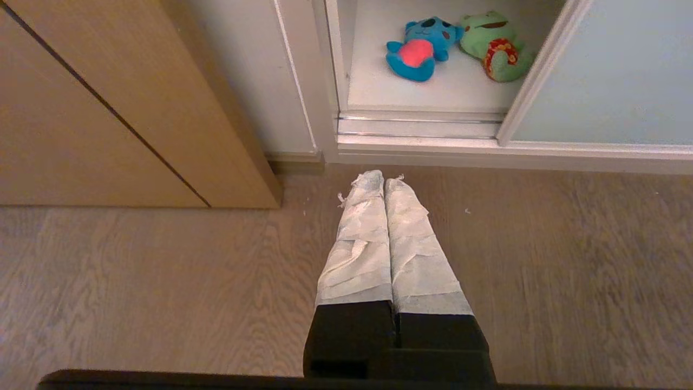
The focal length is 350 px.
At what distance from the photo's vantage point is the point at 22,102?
471 millimetres

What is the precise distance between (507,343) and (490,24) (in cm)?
69.0

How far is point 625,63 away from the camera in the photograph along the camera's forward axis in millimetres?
566

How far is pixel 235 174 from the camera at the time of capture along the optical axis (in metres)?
0.64

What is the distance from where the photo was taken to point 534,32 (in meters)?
0.89

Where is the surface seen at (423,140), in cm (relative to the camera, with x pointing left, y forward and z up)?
(-17.2, 79.0, 13.7)

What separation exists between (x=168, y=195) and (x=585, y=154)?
35.79 inches

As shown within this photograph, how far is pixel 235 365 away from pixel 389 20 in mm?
910

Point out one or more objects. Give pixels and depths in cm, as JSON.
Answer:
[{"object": "green frog", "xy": [495, 45], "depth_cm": 78.0}]

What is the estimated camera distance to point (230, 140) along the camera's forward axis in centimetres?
54.1

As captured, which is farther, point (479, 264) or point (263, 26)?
point (479, 264)

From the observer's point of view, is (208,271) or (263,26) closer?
(263,26)

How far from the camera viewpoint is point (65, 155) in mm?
595

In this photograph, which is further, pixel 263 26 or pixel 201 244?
pixel 201 244

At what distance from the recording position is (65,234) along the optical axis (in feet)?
2.75

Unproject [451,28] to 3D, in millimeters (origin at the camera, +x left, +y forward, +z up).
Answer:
(-241, 802, 398)

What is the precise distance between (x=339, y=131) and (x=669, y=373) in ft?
2.58

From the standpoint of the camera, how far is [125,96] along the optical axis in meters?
0.45
